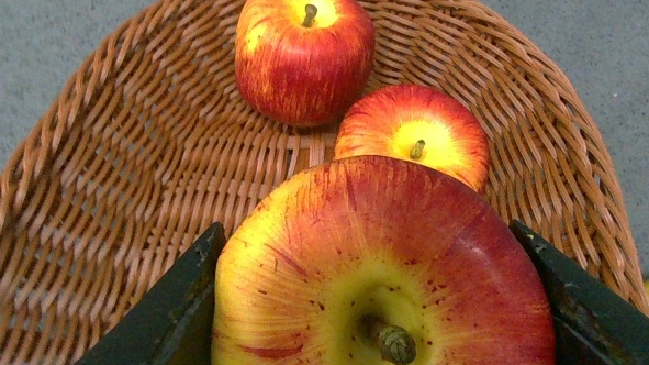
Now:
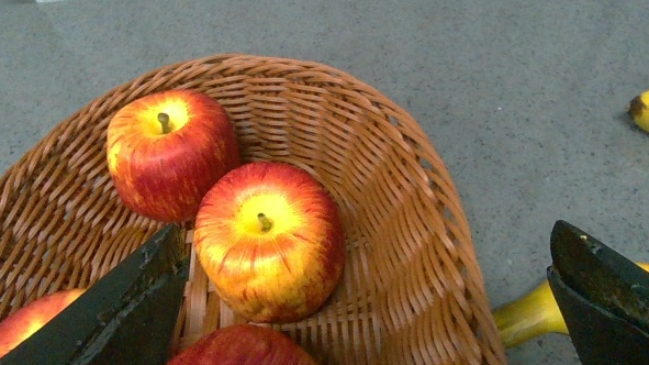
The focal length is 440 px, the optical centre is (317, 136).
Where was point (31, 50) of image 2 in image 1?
out of view
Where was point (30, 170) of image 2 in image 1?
[148, 31]
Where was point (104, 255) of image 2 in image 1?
[198, 140]
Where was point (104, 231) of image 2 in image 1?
[201, 114]
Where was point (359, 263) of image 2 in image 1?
hidden
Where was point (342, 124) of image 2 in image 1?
[479, 67]
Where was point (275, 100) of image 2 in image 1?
[407, 24]
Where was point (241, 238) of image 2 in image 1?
[396, 159]
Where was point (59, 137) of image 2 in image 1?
[181, 3]
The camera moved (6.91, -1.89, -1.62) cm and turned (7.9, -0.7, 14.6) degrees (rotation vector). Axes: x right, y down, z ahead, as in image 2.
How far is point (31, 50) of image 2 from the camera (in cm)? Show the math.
Match in image 1: out of view, so can't triangulate
Estimated depth ≈ 44.0 cm
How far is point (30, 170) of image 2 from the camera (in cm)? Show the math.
Match in image 1: (148, 31)
Lens distortion: small
Without the rotation = (148, 31) rotated by (-7.9, 0.7, -14.6) degrees = (144, 137)
Disparity in x = 144 - 30 = 114 px
Pixels from centre = 144 - 317 = -173 px
Depth = (focal length · move right - pixels from centre · move ahead) / disparity = (440 · 6.91 - (-173) · (-1.62)) / 114 = (3040.4 - 280.26) / 114 = 2760.14 / 114 = 24.2 cm
